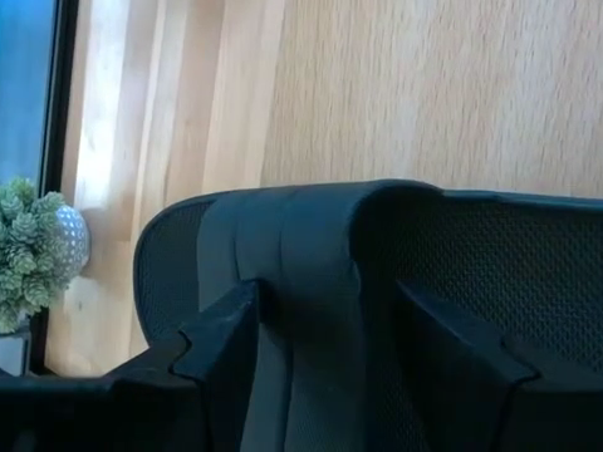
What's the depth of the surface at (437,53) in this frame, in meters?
About 0.280 meters.
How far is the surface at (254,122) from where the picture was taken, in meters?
About 0.352 meters.
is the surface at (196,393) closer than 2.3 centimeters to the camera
No.
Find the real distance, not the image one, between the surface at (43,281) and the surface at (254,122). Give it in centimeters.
About 27.1 centimeters.
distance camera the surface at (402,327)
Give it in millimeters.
About 86 millimeters.
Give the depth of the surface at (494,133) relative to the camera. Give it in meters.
About 0.262 meters.
